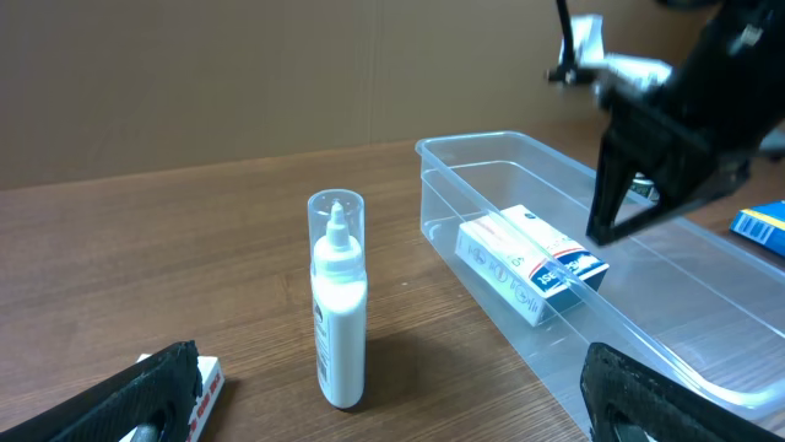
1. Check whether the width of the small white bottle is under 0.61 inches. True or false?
False
